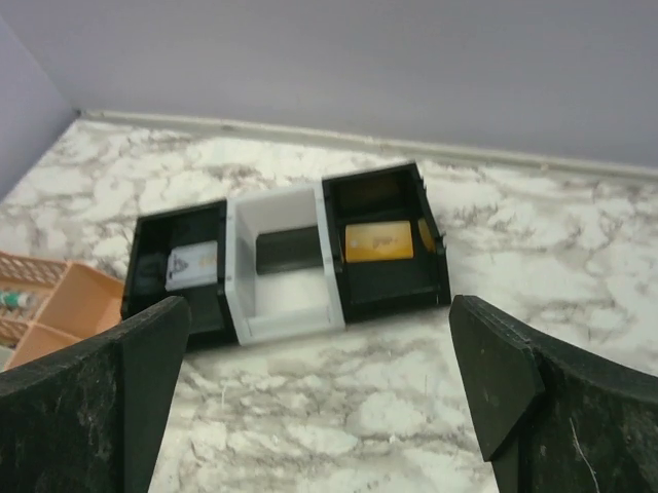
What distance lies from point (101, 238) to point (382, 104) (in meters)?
0.464

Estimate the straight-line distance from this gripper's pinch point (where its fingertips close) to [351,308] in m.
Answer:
0.346

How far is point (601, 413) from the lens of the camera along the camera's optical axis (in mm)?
66

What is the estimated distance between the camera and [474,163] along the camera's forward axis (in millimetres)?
638

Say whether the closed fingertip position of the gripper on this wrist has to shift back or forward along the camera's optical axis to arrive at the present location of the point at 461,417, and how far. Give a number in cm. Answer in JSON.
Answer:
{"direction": "forward", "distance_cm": 29.7}

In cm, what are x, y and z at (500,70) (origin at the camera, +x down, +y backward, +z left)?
(-21.9, -54.7, -21.3)

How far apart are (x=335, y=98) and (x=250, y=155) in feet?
0.546

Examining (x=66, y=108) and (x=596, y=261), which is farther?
(x=66, y=108)

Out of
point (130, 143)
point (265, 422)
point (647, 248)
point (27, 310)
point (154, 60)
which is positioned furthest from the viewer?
point (130, 143)

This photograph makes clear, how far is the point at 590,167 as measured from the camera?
598 mm

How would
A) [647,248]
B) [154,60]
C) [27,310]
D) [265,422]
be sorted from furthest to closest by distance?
1. [154,60]
2. [27,310]
3. [647,248]
4. [265,422]

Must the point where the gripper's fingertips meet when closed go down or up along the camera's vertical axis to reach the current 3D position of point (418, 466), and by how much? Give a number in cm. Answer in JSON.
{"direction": "down", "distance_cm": 19.5}

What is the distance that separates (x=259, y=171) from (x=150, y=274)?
23.7 cm

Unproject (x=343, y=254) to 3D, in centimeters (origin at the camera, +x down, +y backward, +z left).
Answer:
(1.0, -58.1, -2.0)

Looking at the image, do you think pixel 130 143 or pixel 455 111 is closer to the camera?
pixel 455 111

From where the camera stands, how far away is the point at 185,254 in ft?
2.019

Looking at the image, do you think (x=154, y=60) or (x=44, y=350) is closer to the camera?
(x=44, y=350)

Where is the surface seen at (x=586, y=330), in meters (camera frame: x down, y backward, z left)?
(0.091, -0.474, -0.281)

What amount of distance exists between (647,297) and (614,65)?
10.45 inches

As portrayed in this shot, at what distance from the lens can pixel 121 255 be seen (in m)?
0.649

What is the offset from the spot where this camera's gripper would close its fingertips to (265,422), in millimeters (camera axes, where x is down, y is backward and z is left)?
(170, -328, 65)

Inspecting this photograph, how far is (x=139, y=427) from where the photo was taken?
112 millimetres

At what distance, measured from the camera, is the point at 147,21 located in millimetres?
662

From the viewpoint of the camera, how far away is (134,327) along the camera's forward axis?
112 mm

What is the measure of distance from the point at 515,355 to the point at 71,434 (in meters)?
0.091

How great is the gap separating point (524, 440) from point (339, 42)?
58.5 cm

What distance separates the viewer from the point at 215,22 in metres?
0.625
